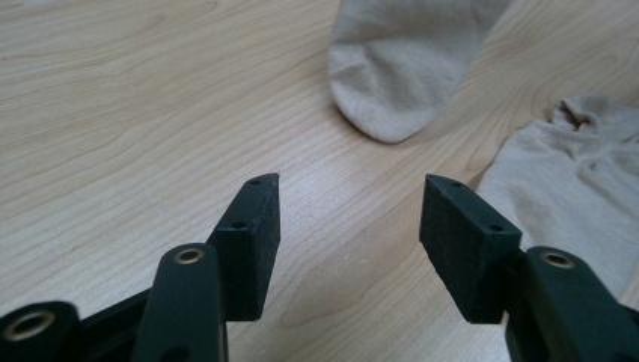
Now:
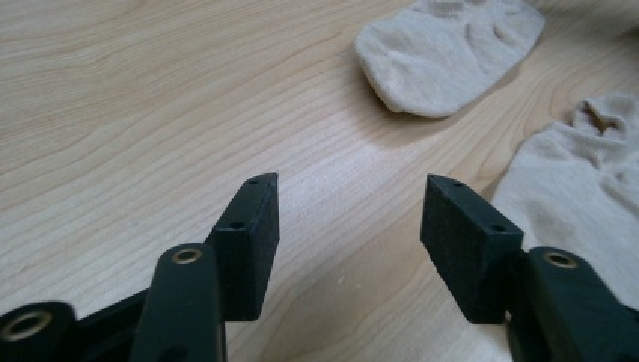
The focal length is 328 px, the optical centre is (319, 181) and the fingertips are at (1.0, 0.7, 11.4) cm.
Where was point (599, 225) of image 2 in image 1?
[573, 207]
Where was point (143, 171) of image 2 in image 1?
[171, 165]
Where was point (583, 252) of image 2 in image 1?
[559, 229]
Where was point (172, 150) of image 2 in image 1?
[195, 147]
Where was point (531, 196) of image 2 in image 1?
[513, 183]
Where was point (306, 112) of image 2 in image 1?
[312, 113]
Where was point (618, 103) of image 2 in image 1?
[592, 102]
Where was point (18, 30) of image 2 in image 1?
[54, 45]
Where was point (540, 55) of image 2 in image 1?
[522, 61]
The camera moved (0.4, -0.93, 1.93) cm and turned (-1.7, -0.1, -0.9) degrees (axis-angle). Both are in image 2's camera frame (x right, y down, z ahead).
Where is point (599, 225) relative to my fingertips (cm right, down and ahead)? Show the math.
Match in image 1: (573, 207)
Lens distortion: small
Corrected for the turn = (573, 207) rotated by (1.7, 0.1, 0.9) degrees = (573, 201)
Parallax in x = 573 - 599 = -26 px
Pixels from centre = 573 - 319 = 254 px
Depth = (focal length · move right - pixels from centre · move ahead) / parallax = (328 · 0.4 - 254 · 1.93) / (-26) = (131.2 - 490.22) / (-26) = -359.02 / (-26) = 13.8 cm
Right of the camera = (x - centre x) · depth / focal length = (599 - 319) · 13.8 / 328 = 11.8 cm
Down from the camera = (y - centre y) · depth / focal length = (225 - 181) · 13.8 / 328 = 1.9 cm
From the fingertips = (right, down, depth) - fingertips = (11.8, 1.9, 13.8) - (1.0, 0.7, 11.4) = (10.8, 1.2, 2.4) cm
Would closing now pinch that exact spot? no
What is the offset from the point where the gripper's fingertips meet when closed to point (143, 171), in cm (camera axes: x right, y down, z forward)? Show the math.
Match in image 1: (171, 165)
Lens distortion: small
Corrected for the turn = (171, 165) rotated by (1.7, 0.1, 0.9) degrees = (172, 153)
Parallax in x = 172 - 143 = 29 px
Pixels from centre = 172 - 319 = -147 px
Depth = (focal length · move right - pixels from centre · move ahead) / parallax = (328 · 0.4 - (-147) · 1.93) / 29 = (131.2 - (-283.71)) / 29 = 414.91 / 29 = 14.3 cm
Right of the camera = (x - centre x) · depth / focal length = (143 - 319) · 14.3 / 328 = -7.7 cm
Down from the camera = (y - centre y) · depth / focal length = (171 - 181) · 14.3 / 328 = -0.4 cm
From the fingertips = (right, down, depth) - fingertips = (-7.7, -0.4, 14.3) - (1.0, 0.7, 11.4) = (-8.7, -1.1, 2.9) cm
Would closing now pinch that exact spot? no
